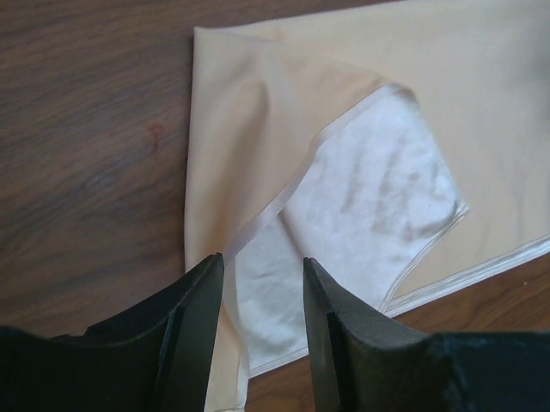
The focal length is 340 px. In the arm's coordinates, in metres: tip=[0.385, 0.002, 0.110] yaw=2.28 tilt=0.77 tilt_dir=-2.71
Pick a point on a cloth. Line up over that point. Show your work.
Cloth: at (315, 159)
Spot straight below the gripper: (236, 233)
Error right in the picture ≈ 0.062 m
Error up in the picture ≈ 0.051 m
Picture right, in the arm's axes = (cos(yaw), sin(yaw)) = (cos(2.28), sin(2.28)) = (-0.651, 0.759)
Picture up, in the arm's axes = (-sin(yaw), cos(yaw)) = (-0.759, -0.651)
Move = error right · picture right + error up · picture up = 0.062 · (-0.651, 0.759) + 0.051 · (-0.759, -0.651) = (-0.079, 0.014) m
Goal = tip + move = (0.385, 0.002) + (-0.079, 0.014) = (0.306, 0.016) m
Length of the move = √((-0.079)² + 0.014²) = 0.080 m
Lined up to begin with (within 0.02 m)? 0.080 ≥ 0.02, so no
